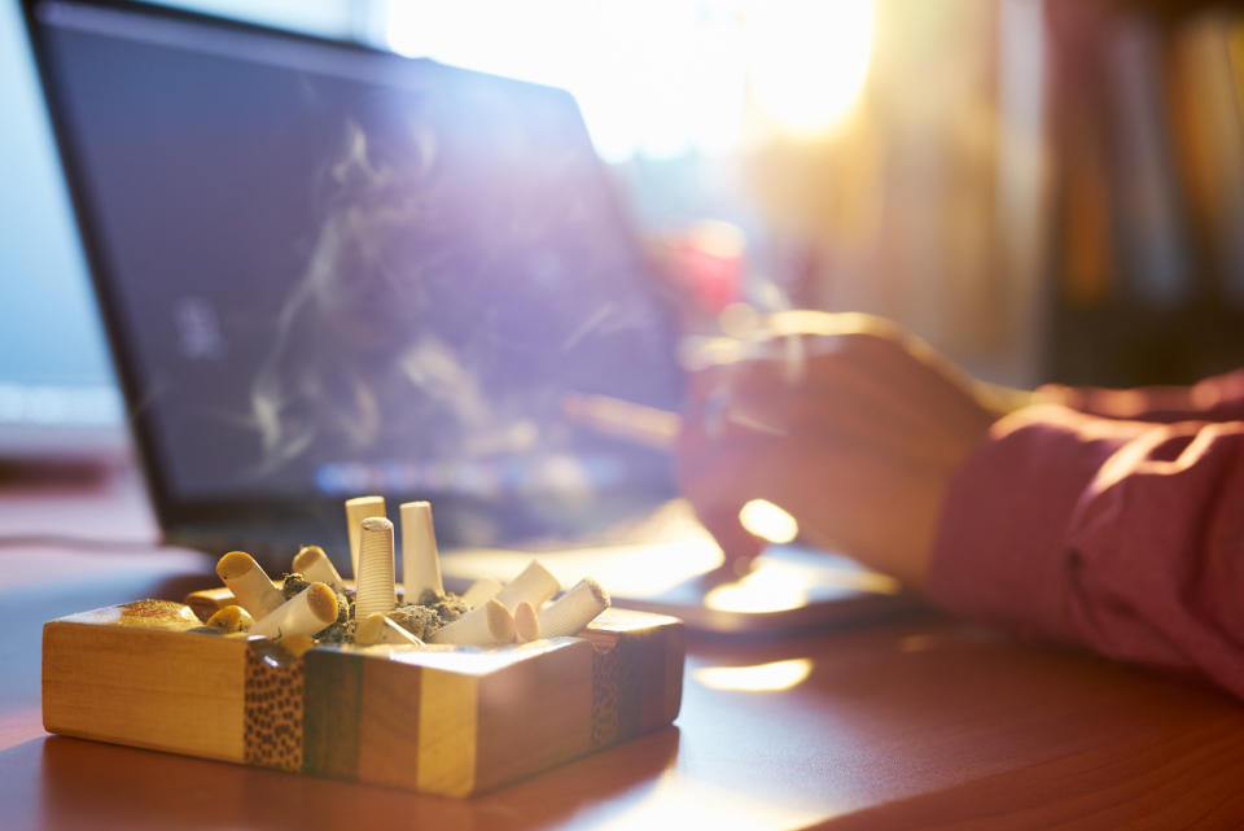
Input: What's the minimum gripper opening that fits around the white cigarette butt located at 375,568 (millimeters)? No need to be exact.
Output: 7 mm
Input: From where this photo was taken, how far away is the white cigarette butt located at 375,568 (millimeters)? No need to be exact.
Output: 349 mm
